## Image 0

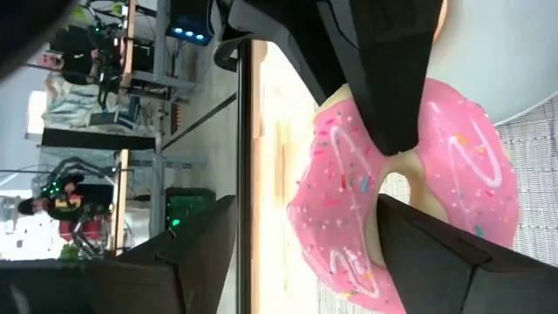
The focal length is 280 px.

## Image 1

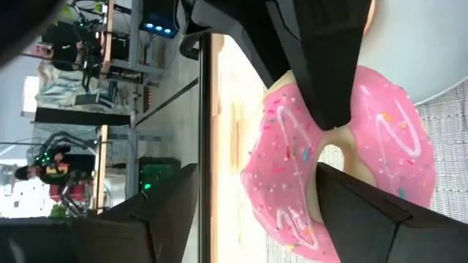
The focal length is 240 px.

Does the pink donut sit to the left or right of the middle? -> right
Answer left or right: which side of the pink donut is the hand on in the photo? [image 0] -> left
